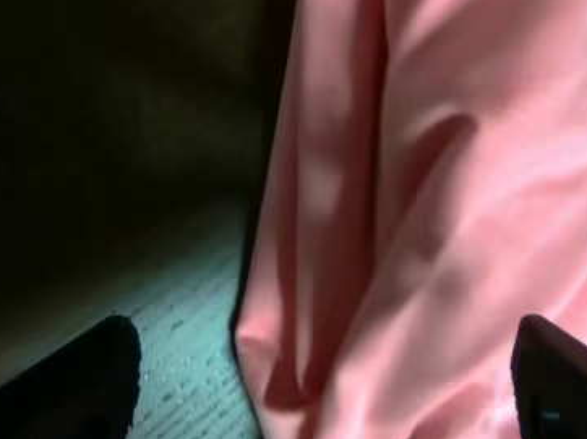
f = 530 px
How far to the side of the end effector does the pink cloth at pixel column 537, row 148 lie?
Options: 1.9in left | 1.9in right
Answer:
1.9in right
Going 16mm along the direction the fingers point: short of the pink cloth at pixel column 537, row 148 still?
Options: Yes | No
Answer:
Yes
